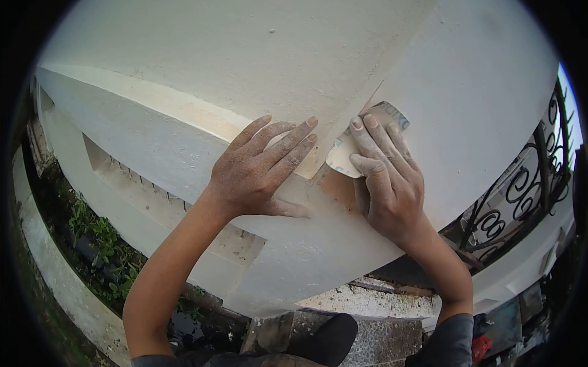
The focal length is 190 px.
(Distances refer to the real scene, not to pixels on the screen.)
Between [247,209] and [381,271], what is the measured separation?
66.4 centimetres

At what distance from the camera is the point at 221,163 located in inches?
8.22

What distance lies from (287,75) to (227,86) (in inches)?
3.39

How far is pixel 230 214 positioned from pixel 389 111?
0.21 metres

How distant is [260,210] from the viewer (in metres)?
0.23

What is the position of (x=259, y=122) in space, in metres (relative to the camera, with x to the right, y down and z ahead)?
(-0.038, -0.068, 0.199)

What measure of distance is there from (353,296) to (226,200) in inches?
29.02

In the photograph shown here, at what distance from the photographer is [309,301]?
599 millimetres

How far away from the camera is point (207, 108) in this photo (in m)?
0.23

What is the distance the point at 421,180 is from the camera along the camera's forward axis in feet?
0.51

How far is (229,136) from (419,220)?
0.24 m

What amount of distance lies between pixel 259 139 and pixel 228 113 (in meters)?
0.10

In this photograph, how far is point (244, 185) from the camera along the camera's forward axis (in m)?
0.20

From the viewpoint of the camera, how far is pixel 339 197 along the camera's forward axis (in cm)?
23.2

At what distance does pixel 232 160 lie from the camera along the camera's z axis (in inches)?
7.79

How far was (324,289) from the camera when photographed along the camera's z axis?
0.45 metres

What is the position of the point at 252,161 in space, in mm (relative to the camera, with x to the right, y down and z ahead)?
(-43, -23, 195)

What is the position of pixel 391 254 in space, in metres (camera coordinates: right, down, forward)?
(0.185, 0.132, 0.306)
